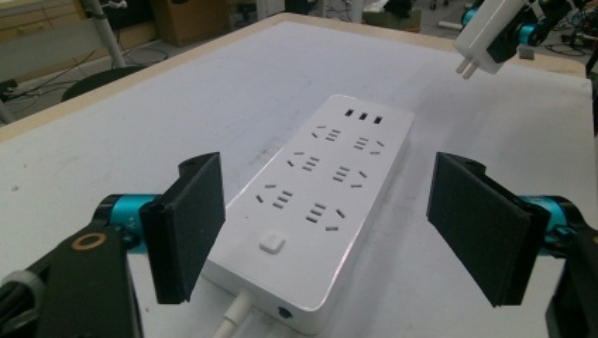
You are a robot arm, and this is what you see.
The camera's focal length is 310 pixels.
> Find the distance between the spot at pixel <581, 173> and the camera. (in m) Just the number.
0.266
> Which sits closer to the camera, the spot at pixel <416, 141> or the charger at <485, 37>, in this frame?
charger at <485, 37>
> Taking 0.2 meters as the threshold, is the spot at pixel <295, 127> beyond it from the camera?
yep
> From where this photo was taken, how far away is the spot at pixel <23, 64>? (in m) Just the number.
1.372
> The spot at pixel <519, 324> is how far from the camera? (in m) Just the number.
0.173
